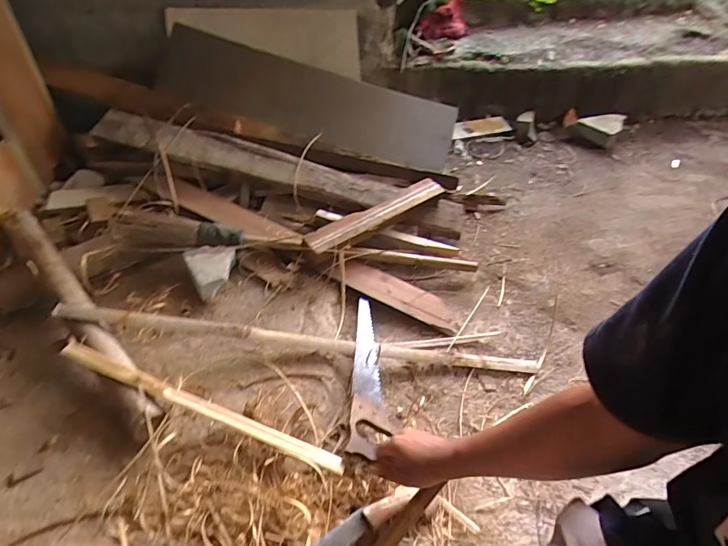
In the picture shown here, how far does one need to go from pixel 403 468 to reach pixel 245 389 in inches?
14.38

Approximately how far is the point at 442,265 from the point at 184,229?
2.089 ft

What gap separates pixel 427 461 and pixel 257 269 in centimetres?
63.9

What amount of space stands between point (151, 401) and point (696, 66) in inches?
86.64

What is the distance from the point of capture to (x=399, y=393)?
0.882 metres

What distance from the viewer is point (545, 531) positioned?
2.353 feet

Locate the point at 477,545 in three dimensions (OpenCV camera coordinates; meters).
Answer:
(0.181, 0.435, 0.694)

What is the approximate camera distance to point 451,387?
0.896 meters

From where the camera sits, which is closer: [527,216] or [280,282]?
[280,282]

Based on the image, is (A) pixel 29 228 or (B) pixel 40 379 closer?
(B) pixel 40 379

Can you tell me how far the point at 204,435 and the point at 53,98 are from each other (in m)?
1.189

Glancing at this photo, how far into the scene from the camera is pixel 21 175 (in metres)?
1.156

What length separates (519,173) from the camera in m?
1.486

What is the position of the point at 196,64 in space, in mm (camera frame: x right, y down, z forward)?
(-584, -727, 1501)

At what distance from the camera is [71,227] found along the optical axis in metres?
1.151

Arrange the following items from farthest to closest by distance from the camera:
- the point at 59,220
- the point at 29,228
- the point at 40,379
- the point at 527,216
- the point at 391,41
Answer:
the point at 391,41 > the point at 527,216 > the point at 59,220 > the point at 29,228 > the point at 40,379

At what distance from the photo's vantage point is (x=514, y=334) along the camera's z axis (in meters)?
1.010

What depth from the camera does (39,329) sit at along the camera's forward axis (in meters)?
0.970

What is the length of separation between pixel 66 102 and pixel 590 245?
5.341 ft

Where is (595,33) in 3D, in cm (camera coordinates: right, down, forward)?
(97.4, -101.1, 180.8)

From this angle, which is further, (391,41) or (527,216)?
(391,41)

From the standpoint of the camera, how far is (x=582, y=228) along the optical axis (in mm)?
1290

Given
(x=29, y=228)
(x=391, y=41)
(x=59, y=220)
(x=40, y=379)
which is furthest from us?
(x=391, y=41)
